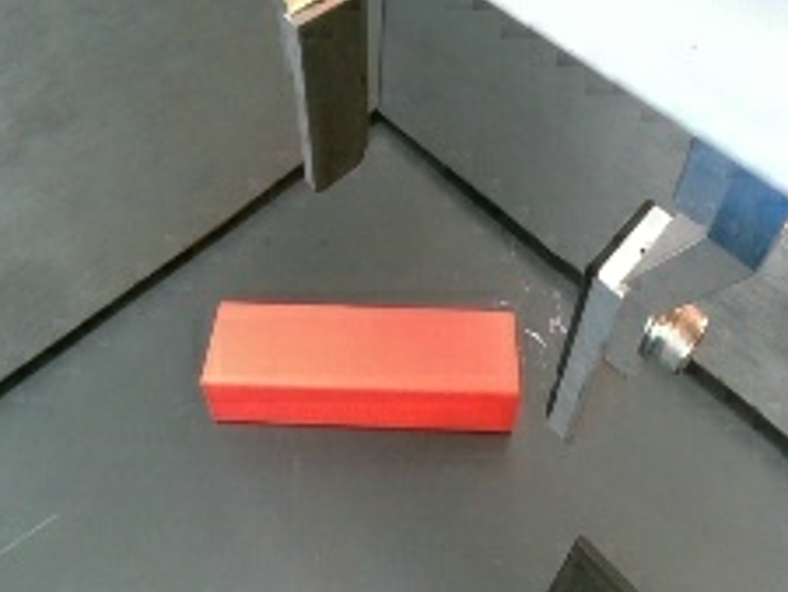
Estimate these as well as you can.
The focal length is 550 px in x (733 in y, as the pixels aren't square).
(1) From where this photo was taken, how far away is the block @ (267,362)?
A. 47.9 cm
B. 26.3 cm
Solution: B
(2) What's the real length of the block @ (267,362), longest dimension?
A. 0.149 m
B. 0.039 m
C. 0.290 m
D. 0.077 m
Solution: A
